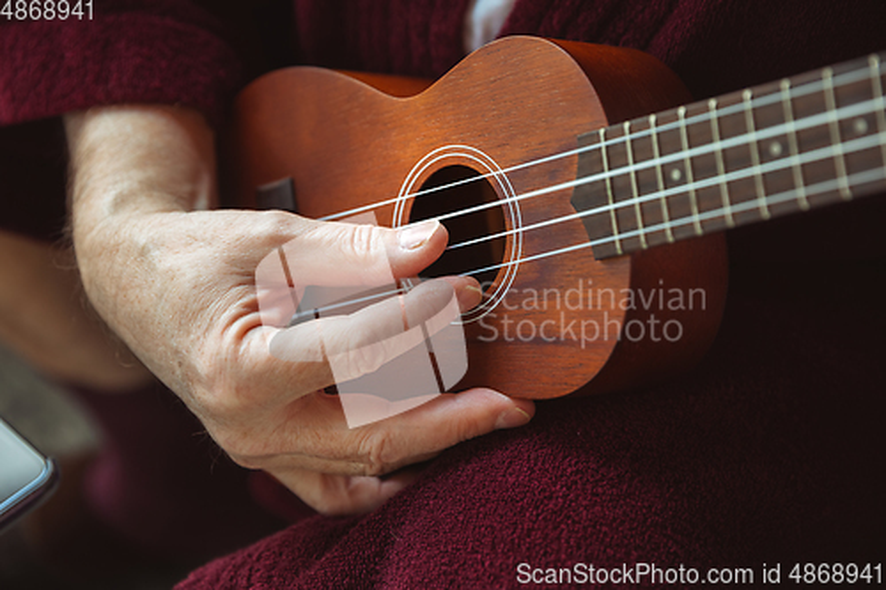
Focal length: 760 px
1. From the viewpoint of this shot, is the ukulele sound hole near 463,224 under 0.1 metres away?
nope
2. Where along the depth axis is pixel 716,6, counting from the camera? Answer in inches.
approx. 9.6 inches
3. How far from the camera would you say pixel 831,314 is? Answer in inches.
approx. 11.2 inches
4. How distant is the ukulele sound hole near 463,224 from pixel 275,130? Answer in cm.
approx. 10.0 centimetres
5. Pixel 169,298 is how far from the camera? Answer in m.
approx. 0.263 metres
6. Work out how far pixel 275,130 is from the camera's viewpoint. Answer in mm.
approx. 318 millimetres
